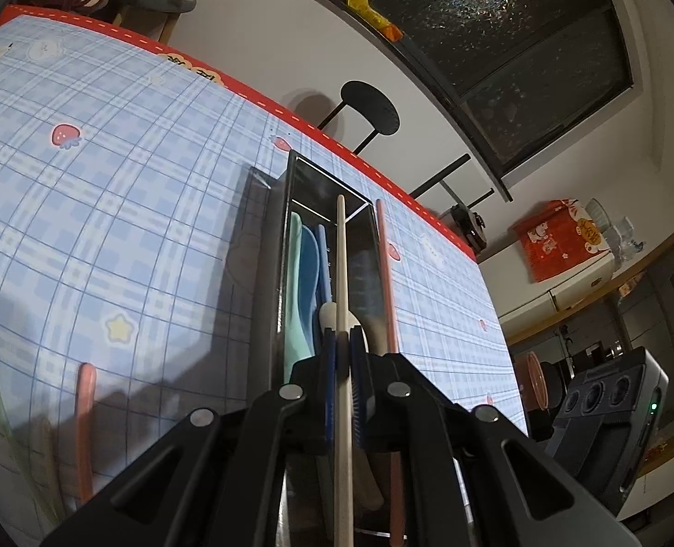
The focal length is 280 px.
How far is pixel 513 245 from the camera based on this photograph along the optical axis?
1.64m

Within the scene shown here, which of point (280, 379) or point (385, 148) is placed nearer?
point (280, 379)

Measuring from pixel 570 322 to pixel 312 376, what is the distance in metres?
3.98

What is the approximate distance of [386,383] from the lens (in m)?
0.09

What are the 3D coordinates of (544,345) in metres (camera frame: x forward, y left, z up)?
(2.682, -2.505, -0.886)

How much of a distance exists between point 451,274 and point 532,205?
5.343 ft

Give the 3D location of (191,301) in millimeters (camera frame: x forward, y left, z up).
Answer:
(142, 81, -16)

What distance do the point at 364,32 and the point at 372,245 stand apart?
969 mm

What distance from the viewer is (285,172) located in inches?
7.69

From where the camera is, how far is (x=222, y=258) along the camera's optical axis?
17.0 centimetres

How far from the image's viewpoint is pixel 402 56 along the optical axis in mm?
808

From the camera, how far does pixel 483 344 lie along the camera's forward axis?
0.43 m

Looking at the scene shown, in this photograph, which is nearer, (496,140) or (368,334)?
(368,334)

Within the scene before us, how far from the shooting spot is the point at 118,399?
0.09 m

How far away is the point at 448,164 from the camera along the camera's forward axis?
128.1cm

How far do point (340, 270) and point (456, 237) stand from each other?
0.54 meters

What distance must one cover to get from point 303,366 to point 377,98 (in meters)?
0.96

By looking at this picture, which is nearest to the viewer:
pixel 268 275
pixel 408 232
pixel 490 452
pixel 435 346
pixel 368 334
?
pixel 490 452

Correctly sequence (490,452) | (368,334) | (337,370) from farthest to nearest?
(368,334), (337,370), (490,452)

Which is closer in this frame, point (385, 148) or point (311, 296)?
point (311, 296)

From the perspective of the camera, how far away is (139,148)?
153mm

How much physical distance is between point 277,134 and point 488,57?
1.27 m

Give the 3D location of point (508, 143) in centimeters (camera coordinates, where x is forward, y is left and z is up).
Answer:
(131.5, -101.1, 76.5)
